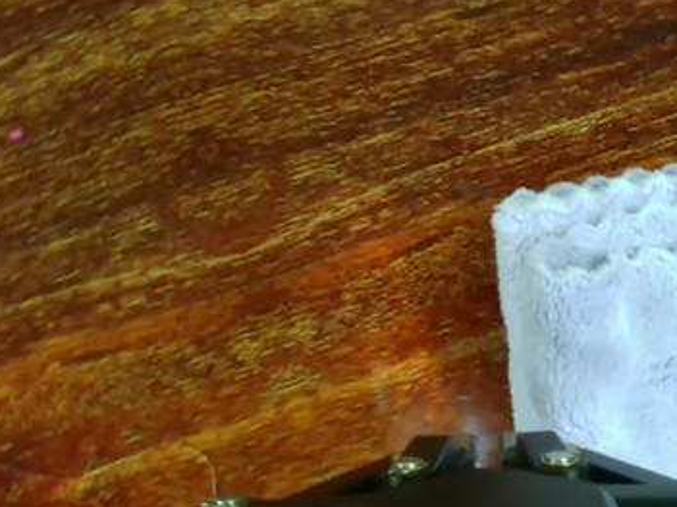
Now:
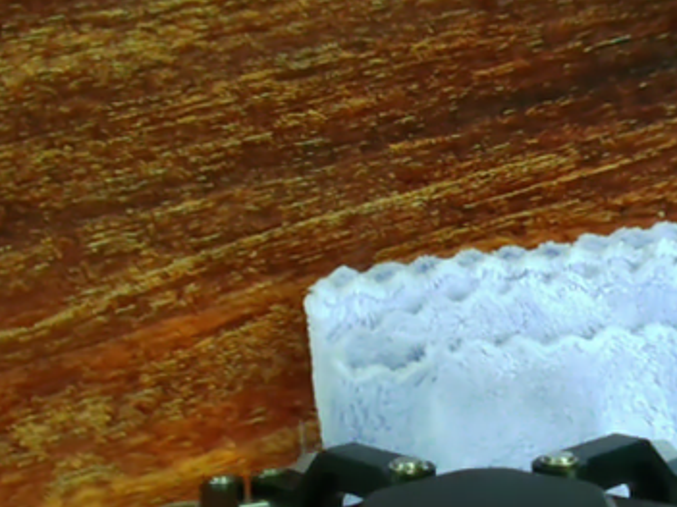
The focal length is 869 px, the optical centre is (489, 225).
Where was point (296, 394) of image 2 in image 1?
[479, 307]
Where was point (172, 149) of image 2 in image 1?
[365, 87]
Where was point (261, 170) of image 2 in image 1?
[444, 103]
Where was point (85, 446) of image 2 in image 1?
[295, 358]
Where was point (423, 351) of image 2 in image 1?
[607, 258]
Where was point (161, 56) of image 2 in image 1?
[354, 1]
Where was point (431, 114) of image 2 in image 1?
[597, 44]
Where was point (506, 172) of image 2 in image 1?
[667, 96]
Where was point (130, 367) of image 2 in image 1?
[333, 286]
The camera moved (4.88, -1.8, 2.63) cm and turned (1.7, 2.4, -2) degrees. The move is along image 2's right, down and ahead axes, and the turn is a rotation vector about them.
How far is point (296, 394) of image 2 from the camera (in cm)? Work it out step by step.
Same point in image 1: (479, 307)
Lens distortion: small
Without the rotation = (479, 307) rotated by (-1.7, -2.4, 2) degrees = (439, 332)
Disparity in x = 439 - 296 = 143 px
Pixels from centre = 439 - 489 = -50 px
Depth = (focal length * move right - pixels from centre * move ahead) / disparity = (869 * 4.88 - (-50) * 2.63) / 143 = (4240.72 - (-131.5)) / 143 = 4372.22 / 143 = 30.6 cm
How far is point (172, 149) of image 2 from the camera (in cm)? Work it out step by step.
Same point in image 1: (365, 87)
Lens distortion: small
Without the rotation = (365, 87) rotated by (-1.7, -2.4, 2) degrees = (333, 108)
Disparity in x = 333 - 172 = 161 px
Pixels from centre = 333 - 489 = -156 px
Depth = (focal length * move right - pixels from centre * move ahead) / disparity = (869 * 4.88 - (-156) * 2.63) / 161 = (4240.72 - (-410.28)) / 161 = 4651 / 161 = 28.9 cm
